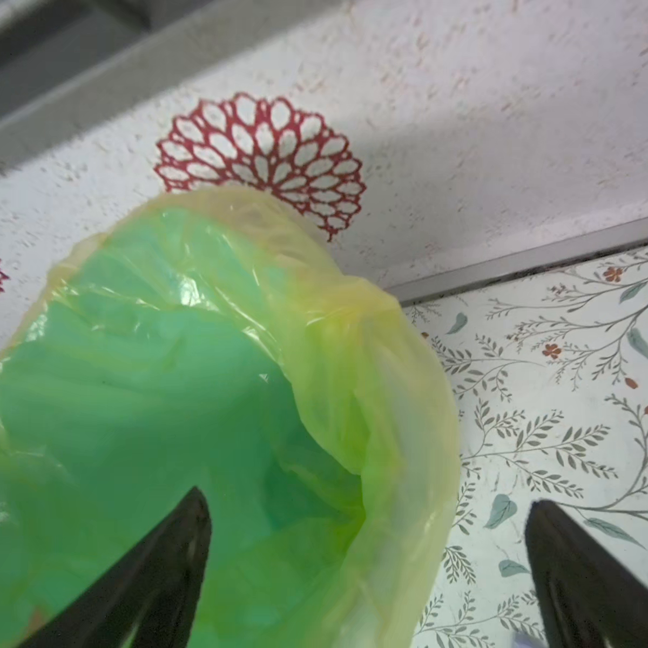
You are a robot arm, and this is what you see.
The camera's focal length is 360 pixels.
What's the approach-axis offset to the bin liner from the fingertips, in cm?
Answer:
16.6 cm
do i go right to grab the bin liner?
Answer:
no
